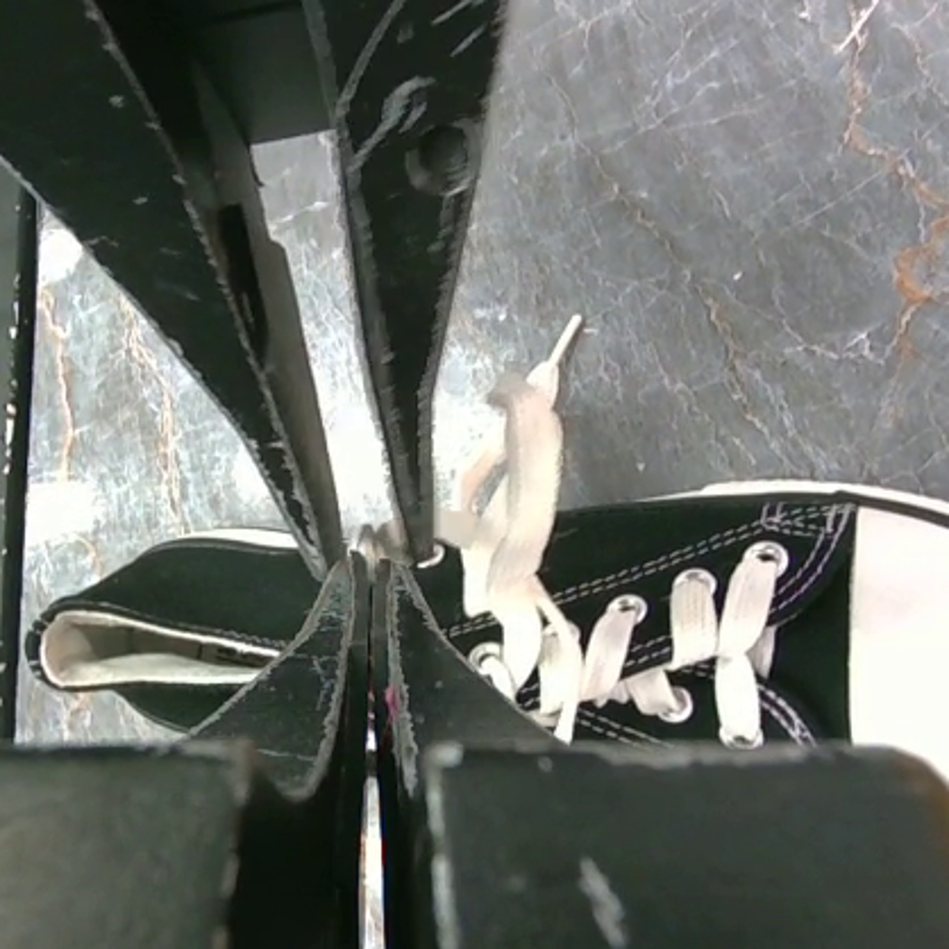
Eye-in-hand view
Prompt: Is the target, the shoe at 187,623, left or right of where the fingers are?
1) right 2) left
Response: 2

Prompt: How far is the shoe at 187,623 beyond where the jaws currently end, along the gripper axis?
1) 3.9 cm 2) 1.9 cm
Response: 1

